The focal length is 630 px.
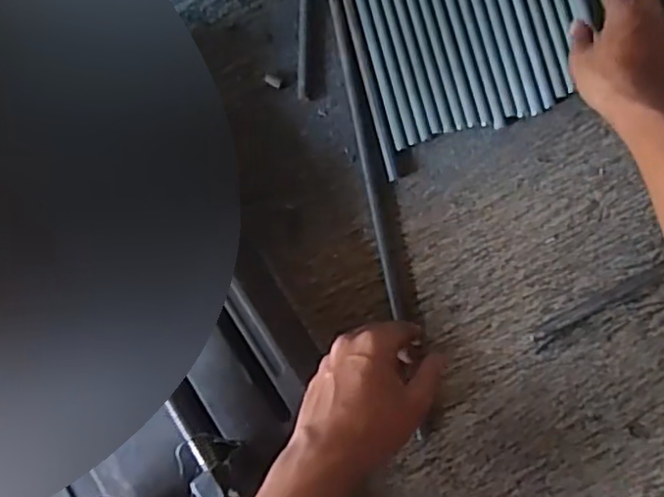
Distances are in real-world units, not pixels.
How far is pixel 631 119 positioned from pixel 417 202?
218 mm

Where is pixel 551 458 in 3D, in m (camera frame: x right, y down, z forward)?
(0.200, 0.190, 0.561)

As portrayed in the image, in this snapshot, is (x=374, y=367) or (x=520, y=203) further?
(x=520, y=203)

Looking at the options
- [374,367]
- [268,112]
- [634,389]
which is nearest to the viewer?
[374,367]

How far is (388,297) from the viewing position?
0.596 meters

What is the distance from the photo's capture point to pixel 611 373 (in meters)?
0.558

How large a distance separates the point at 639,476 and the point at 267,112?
48.6cm

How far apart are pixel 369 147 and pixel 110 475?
375 millimetres

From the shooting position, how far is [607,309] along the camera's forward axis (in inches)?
22.11

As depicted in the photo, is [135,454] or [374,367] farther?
[135,454]

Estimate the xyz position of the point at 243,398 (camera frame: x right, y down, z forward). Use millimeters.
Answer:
(-74, 129, 552)

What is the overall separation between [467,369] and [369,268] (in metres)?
0.132

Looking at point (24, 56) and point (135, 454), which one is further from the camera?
point (24, 56)

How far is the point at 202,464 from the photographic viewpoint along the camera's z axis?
0.512 metres

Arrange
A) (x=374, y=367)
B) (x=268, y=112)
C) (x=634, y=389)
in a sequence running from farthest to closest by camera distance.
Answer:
1. (x=268, y=112)
2. (x=634, y=389)
3. (x=374, y=367)

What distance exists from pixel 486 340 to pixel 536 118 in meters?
0.216

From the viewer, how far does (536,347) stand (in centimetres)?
57.4

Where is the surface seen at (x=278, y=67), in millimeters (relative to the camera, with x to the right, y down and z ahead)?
(-51, -181, 632)

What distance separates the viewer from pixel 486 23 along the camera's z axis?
0.598m

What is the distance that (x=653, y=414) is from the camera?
550 mm

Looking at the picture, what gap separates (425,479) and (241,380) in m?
0.193

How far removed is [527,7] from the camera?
588mm

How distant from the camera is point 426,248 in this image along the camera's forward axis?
0.599 m
